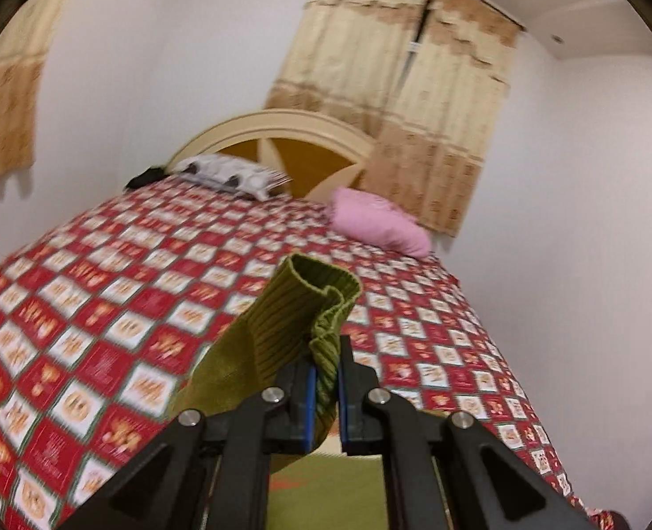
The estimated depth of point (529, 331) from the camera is 1.37 m.
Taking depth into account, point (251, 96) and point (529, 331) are 2.39 m apart.
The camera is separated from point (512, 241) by 1.73 m.
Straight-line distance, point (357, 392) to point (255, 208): 1.23 m.
